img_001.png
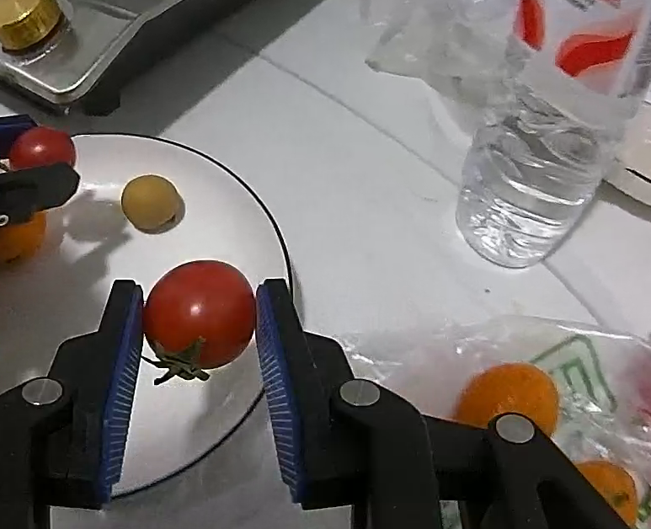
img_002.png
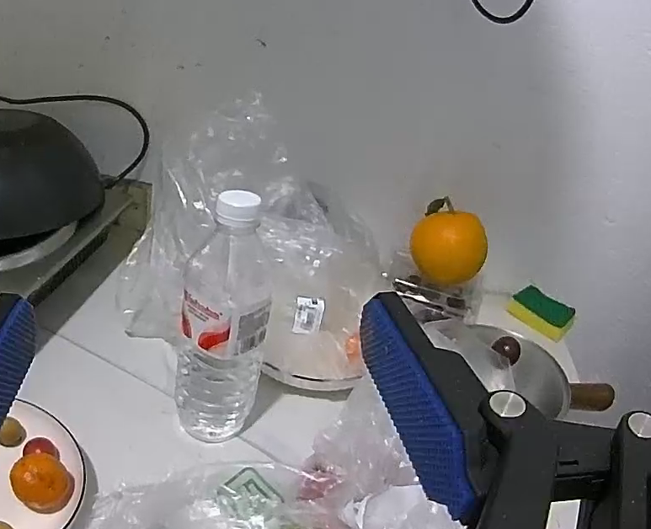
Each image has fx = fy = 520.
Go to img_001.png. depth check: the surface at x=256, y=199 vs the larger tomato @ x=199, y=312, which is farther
surface at x=256, y=199

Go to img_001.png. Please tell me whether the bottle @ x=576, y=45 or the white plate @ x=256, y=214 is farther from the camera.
white plate

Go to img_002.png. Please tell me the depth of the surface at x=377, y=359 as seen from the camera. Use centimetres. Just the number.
12.1

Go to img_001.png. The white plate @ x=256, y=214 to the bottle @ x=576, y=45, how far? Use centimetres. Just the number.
14.7

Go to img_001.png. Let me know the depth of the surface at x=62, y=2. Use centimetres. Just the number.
22.9

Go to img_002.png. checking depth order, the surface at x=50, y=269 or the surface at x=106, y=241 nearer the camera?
surface at x=50, y=269

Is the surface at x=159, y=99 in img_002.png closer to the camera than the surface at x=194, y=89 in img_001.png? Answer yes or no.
No

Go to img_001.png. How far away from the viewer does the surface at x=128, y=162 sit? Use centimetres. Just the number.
23.4

